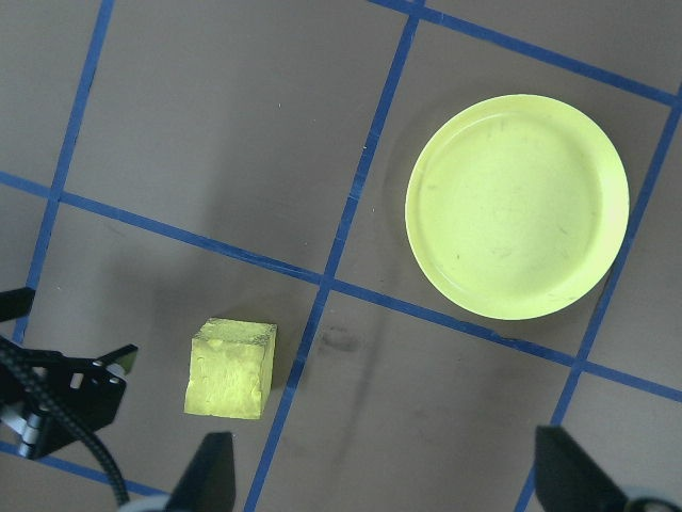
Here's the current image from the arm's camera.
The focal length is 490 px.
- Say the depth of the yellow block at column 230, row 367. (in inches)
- Around 14.9 in.
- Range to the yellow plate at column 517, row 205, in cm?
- Around 41.6 cm.
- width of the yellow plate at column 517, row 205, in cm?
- Around 18.3 cm.
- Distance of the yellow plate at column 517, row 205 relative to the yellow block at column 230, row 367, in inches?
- Around 10.6 in.
